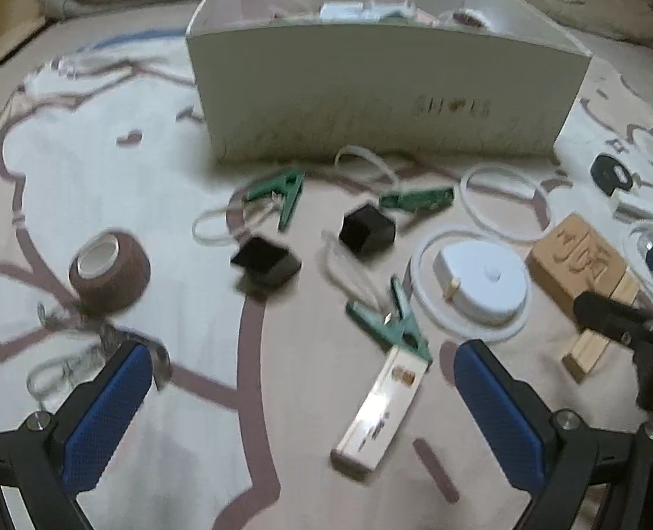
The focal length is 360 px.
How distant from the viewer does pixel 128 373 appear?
9.1 cm

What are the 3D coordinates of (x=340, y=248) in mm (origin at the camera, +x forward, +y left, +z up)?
(212, -8, 10)

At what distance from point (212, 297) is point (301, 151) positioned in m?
0.133

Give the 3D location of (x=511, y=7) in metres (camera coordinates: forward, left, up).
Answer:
(0.271, -0.205, 0.266)

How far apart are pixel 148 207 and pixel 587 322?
27.3cm

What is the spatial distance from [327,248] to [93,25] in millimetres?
724

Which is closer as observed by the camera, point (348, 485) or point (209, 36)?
point (348, 485)

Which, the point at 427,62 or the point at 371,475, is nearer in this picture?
the point at 371,475

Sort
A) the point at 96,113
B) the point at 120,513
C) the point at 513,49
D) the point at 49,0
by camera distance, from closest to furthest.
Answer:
1. the point at 120,513
2. the point at 513,49
3. the point at 96,113
4. the point at 49,0

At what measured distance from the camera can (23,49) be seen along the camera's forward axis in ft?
1.472

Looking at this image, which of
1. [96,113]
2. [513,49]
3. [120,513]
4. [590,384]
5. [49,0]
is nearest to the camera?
[120,513]

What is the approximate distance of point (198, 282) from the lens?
0.636ft

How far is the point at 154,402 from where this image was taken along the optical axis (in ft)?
0.496

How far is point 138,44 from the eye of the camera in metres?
0.339

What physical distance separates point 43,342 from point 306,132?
22.5cm

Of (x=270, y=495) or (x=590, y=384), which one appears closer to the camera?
(x=270, y=495)

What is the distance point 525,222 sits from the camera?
0.233m

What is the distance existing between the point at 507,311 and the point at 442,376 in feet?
0.167

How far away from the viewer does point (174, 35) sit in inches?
15.32

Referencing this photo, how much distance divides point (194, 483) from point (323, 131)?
0.762ft

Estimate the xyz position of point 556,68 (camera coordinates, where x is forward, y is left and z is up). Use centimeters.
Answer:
(20.0, -17.8, 14.3)

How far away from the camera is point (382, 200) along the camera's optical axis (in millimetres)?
232

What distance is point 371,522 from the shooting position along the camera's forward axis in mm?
126
